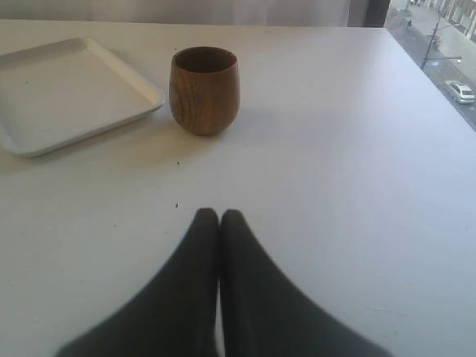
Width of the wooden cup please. 3.0 inches
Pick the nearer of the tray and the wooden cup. the wooden cup
